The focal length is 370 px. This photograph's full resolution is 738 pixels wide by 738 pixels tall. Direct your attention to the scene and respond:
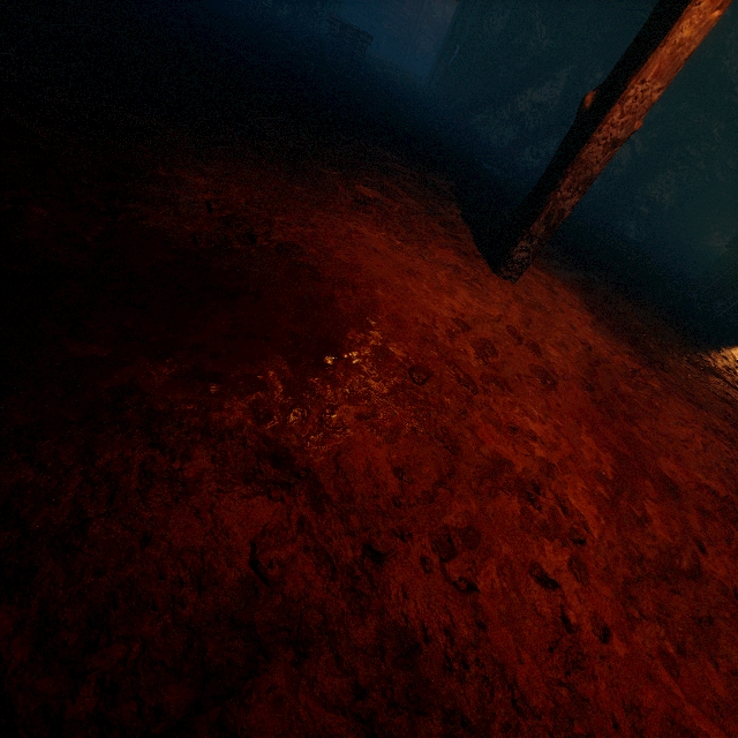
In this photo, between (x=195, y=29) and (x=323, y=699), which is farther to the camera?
(x=195, y=29)

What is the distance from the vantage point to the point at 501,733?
983mm

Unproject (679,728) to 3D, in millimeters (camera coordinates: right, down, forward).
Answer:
(996, 1151, 1183)

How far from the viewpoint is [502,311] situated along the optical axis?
2.87 meters

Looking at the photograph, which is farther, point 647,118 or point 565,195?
point 647,118

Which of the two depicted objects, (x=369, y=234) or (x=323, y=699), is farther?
(x=369, y=234)

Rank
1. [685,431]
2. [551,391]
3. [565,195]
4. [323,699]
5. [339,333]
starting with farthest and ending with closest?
1. [565,195]
2. [685,431]
3. [551,391]
4. [339,333]
5. [323,699]

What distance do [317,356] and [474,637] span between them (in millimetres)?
1154

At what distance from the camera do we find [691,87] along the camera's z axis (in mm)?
7957

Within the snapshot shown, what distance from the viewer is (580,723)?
1.08 metres

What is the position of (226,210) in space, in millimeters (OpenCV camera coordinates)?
(-857, -954, 2221)

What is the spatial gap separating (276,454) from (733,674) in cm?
194

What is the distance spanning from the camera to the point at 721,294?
638 cm

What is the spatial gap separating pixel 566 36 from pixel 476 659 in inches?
519

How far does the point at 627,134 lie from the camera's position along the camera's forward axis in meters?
2.64

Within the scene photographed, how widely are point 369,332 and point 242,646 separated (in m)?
1.34

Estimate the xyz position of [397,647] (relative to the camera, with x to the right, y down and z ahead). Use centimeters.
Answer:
(8, 77, 102)

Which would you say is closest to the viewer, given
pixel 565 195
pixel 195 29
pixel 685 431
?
pixel 685 431

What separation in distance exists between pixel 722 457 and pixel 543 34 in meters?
12.3

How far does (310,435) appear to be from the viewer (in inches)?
54.4

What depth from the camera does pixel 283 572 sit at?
1028 millimetres

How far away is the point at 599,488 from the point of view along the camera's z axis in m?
1.86

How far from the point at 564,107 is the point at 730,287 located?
6.27 metres
